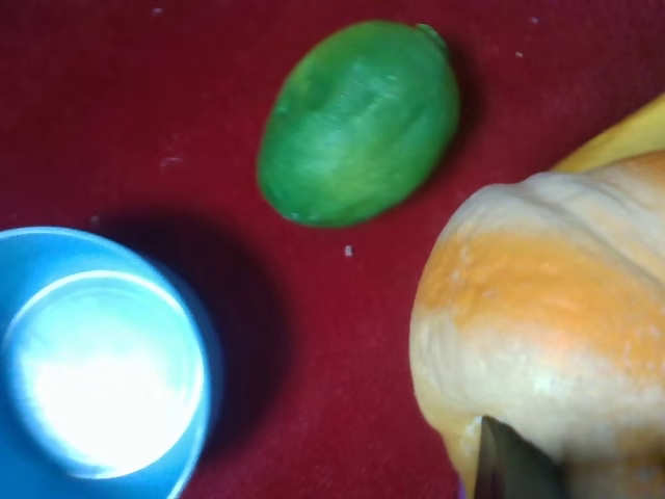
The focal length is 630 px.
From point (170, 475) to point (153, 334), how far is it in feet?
0.17

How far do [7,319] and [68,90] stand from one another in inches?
3.67

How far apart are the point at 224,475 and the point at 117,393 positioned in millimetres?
53

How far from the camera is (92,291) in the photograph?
0.25 m

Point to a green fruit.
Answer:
(358, 122)

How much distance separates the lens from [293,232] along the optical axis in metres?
0.25

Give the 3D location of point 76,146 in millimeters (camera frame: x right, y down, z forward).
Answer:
(-106, -44, 255)

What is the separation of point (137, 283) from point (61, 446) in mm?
69

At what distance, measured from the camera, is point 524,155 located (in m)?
0.25

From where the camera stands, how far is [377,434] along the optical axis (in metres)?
0.25

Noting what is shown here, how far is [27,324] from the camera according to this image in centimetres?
24.7

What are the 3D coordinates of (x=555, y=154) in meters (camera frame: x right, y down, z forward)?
(0.086, -0.040, 0.251)

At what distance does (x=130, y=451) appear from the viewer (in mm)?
246

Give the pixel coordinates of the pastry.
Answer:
[551, 311]

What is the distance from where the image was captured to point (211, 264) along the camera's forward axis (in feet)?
0.83

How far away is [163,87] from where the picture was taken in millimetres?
255
